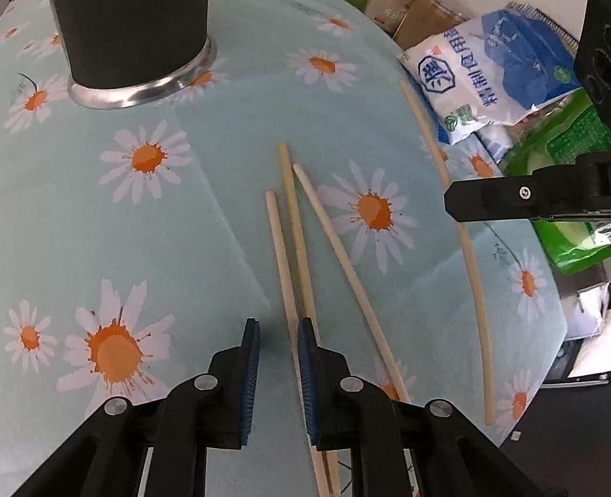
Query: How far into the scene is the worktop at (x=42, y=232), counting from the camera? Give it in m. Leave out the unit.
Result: 0.110
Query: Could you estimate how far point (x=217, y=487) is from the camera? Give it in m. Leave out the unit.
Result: 0.097
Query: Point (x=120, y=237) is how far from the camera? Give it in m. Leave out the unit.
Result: 0.123
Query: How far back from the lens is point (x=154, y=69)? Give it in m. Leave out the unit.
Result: 0.142
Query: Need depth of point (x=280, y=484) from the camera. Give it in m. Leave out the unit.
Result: 0.105
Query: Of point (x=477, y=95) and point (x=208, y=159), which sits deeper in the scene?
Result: point (x=477, y=95)
